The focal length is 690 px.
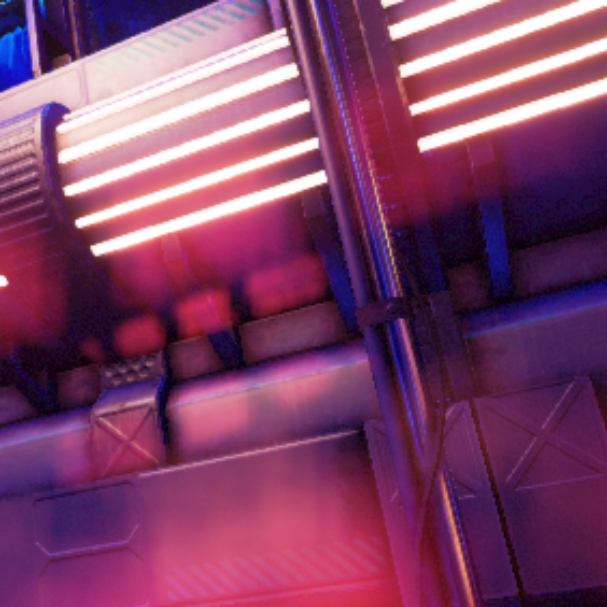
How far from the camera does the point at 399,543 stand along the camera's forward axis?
2728mm

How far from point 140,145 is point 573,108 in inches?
68.5

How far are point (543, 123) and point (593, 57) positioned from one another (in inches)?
11.1

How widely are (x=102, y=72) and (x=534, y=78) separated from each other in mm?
2278

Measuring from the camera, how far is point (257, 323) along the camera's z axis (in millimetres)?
3726

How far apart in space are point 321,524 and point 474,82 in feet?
6.13

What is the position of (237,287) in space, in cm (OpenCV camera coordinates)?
(-36, -7, 351)

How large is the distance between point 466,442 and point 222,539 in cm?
114

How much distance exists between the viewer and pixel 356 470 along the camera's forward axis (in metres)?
2.97

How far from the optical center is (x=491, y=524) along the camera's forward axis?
2.68 metres

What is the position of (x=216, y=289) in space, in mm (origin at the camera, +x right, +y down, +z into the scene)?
(-466, -60, 3502)

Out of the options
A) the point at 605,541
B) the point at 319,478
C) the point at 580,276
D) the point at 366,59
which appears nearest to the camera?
the point at 605,541

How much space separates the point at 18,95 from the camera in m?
3.93

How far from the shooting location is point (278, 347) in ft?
12.0

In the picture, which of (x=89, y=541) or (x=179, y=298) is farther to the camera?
(x=179, y=298)

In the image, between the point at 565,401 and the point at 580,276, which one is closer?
the point at 565,401

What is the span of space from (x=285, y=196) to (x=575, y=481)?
1605 mm

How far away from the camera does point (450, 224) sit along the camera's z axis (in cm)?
334

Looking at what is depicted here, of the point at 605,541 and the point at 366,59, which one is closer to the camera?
the point at 605,541

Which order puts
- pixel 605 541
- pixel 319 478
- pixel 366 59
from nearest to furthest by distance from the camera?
pixel 605 541 < pixel 366 59 < pixel 319 478

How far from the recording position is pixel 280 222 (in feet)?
10.4

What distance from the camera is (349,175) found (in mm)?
2228

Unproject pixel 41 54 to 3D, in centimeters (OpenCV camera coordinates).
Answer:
(-163, -152, 418)
